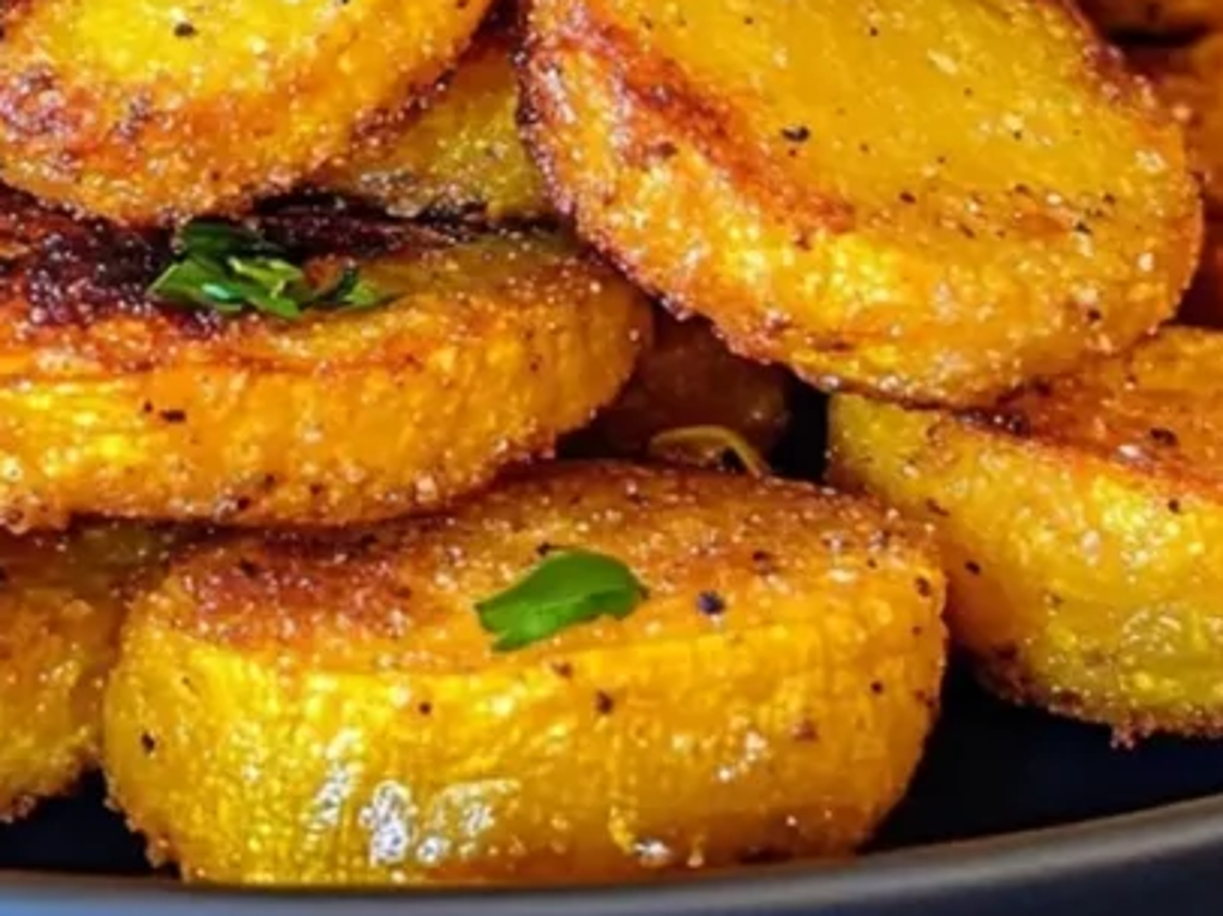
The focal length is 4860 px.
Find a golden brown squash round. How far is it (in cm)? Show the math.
Position in the image: (546, 724)
Endpoints: (103, 736), (941, 643)
Apparent size = √((941 - 103)² + (736 - 643)²) = 843 px
Physical size ≈ 5.1 cm
Distance = focal length × physical size / apparent size = 4860 × 5.1 / 843 = 29.4 cm
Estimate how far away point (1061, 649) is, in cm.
31.9
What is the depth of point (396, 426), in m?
0.306
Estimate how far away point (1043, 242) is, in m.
0.321
